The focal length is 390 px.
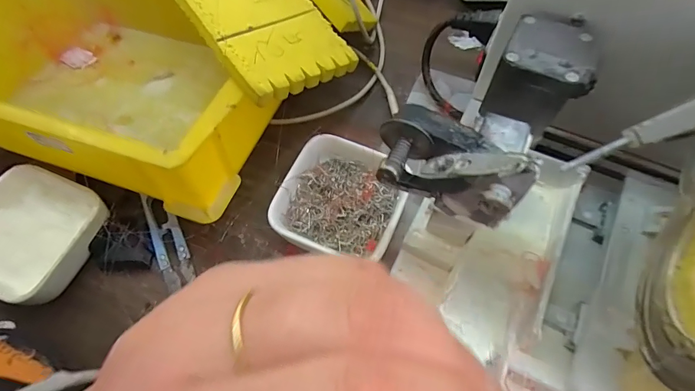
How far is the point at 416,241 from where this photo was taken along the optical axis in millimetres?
248

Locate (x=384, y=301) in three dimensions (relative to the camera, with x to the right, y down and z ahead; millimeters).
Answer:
(8, 24, 88)

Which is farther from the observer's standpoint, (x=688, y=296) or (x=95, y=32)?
(x=95, y=32)

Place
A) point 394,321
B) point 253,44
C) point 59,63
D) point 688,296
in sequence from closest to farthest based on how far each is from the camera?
1. point 394,321
2. point 688,296
3. point 253,44
4. point 59,63

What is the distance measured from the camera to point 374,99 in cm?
34.0

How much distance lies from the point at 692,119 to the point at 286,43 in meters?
0.202

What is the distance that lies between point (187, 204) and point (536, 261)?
0.725 feet

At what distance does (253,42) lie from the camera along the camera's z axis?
0.774 feet

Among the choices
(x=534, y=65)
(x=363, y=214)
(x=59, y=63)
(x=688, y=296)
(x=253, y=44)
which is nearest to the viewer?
(x=688, y=296)

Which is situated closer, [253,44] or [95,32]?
[253,44]

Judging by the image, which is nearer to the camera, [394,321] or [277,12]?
[394,321]

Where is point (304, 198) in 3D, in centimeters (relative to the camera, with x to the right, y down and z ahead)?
(-3.1, 0.2, 28.0)

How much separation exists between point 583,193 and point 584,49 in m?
0.101

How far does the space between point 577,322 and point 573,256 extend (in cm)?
4.5

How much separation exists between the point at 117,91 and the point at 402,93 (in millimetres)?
246

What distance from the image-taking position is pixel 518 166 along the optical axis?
0.134 meters

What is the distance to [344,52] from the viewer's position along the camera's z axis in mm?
250

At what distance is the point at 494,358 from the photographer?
222mm

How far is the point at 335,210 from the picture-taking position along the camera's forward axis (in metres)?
0.272

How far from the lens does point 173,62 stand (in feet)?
1.135

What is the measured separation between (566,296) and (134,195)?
30.3 cm

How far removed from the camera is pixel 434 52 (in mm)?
354

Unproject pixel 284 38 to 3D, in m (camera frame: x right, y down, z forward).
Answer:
(-0.039, -0.097, 0.244)
